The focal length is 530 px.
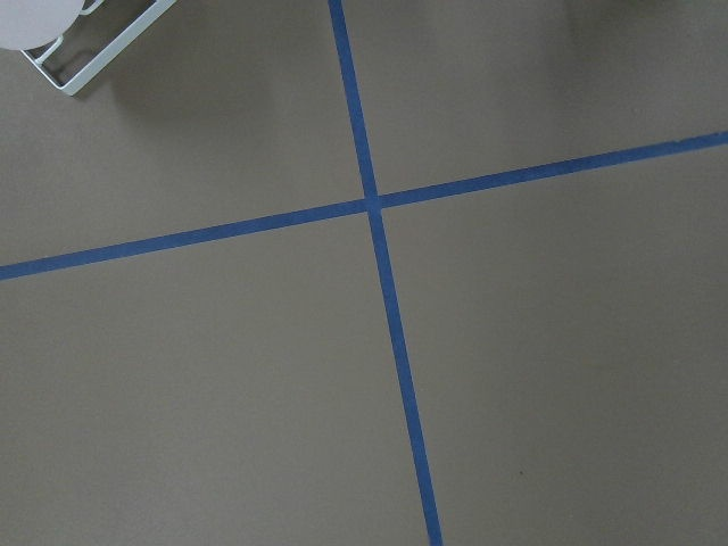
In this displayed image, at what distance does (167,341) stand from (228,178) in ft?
0.42

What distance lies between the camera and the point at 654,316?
39.5 centimetres

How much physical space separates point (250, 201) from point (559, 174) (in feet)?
0.75

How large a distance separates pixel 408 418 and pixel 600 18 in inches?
12.92

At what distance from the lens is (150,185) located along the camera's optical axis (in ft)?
1.27

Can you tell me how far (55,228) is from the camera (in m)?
0.39

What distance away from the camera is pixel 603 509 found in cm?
39.6

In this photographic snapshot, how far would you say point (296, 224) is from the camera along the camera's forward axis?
1.278 ft

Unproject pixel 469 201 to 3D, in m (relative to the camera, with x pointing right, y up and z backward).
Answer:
(0.077, 0.055, -0.391)

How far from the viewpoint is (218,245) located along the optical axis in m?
0.39

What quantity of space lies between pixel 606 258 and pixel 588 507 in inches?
7.37

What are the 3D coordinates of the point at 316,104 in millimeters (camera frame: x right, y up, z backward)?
(-35, 126, -388)

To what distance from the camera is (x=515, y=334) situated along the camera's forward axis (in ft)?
1.29

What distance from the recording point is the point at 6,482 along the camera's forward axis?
15.33 inches

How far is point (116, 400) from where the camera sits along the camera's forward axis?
390 mm

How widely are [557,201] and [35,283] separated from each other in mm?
389

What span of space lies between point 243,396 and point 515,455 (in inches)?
8.14

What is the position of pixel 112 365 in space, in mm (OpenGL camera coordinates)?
(-186, -66, -389)
